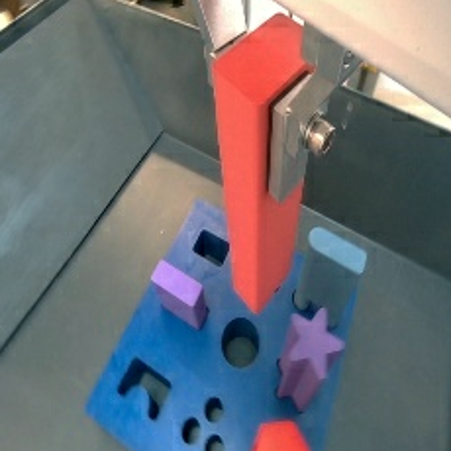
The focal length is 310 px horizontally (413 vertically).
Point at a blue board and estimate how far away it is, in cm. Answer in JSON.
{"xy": [206, 410], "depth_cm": 32.1}
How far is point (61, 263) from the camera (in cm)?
42.9
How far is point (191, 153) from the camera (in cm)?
53.0
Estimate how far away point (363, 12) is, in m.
0.069
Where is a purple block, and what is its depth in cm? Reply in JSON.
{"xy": [181, 295], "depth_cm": 31.0}
